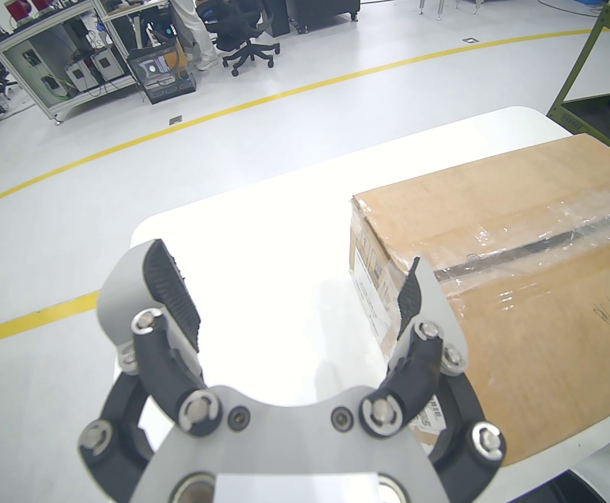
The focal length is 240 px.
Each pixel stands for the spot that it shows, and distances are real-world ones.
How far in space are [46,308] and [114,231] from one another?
52.3 centimetres

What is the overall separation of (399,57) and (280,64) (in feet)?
3.738

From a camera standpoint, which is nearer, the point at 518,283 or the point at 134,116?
the point at 518,283

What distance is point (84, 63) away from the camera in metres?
2.083

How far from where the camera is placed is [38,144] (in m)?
2.141

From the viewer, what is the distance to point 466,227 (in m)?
0.233

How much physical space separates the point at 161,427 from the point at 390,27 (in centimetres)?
380.4

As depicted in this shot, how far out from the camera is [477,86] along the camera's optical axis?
177.5cm

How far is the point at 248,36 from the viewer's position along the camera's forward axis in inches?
86.22

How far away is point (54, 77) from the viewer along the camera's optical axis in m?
2.103

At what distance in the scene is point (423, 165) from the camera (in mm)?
514

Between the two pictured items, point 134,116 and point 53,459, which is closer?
point 53,459

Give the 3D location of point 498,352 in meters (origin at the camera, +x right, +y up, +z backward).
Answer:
(0.144, -0.075, -0.180)

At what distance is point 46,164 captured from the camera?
1886 millimetres

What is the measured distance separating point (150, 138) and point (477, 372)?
2434mm

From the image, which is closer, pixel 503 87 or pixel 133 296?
pixel 133 296

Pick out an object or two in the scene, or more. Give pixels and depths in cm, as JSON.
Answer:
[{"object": "box", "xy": [510, 281], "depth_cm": 20.3}]

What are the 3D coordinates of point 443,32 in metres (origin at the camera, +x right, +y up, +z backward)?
(1.463, 2.303, -2.414)
